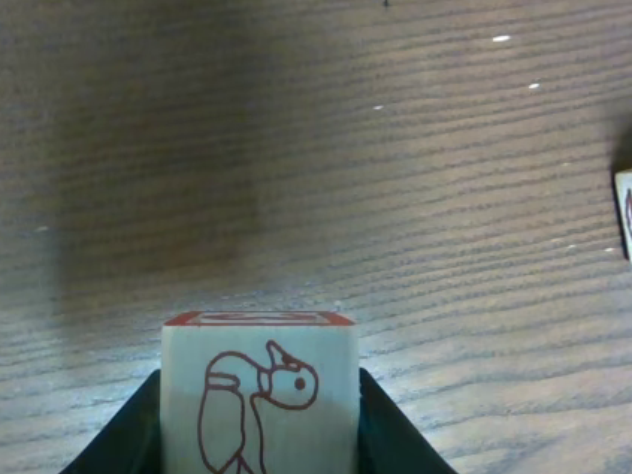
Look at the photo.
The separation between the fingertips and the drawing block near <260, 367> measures 2.3 cm.
